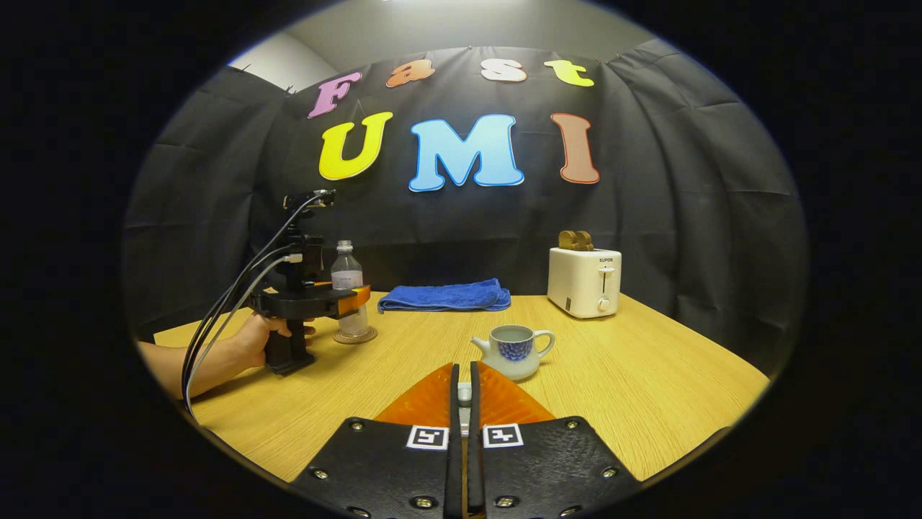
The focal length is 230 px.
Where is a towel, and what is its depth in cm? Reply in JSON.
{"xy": [446, 295], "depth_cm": 59.7}
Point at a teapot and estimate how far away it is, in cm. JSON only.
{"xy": [515, 349], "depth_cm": 24.9}
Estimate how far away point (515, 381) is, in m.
0.254
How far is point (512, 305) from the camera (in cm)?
58.9
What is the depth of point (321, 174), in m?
0.658
